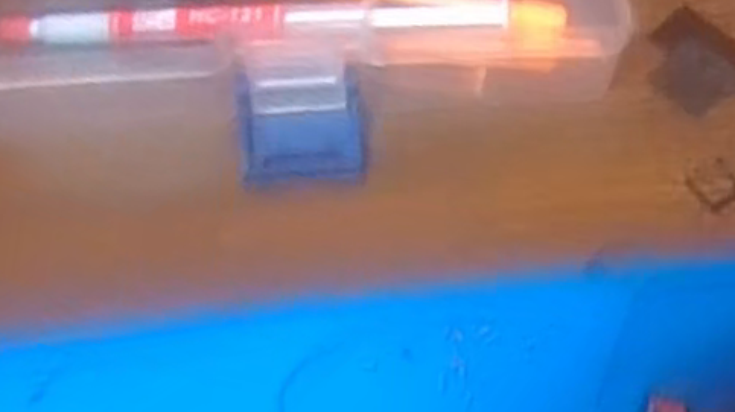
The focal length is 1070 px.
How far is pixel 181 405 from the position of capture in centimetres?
20.8

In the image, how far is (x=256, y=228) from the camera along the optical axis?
0.227 metres

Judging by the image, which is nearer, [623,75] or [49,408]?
[49,408]

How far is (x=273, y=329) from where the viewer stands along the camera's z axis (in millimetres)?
215

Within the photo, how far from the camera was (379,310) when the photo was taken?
21.7 centimetres

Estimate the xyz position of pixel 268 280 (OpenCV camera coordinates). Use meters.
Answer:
(-0.020, 0.015, 0.221)

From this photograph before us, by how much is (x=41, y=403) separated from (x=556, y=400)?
0.098m

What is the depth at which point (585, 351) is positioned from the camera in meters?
0.210

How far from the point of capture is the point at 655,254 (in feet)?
0.732

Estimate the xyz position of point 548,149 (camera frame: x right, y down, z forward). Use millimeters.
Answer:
(41, -13, 237)

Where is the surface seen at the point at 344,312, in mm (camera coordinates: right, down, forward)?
(-4, 21, 216)

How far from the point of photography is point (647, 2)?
25.7cm

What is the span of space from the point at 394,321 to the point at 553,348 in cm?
3.2

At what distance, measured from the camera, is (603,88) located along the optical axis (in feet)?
0.798

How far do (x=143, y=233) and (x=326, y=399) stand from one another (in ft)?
0.174

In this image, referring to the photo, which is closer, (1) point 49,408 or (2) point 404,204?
(1) point 49,408

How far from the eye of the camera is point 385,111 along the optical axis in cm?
24.0

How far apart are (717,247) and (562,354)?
4.4cm

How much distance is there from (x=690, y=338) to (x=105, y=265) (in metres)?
0.120

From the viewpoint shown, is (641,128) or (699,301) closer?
(699,301)

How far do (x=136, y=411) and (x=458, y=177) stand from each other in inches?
3.24
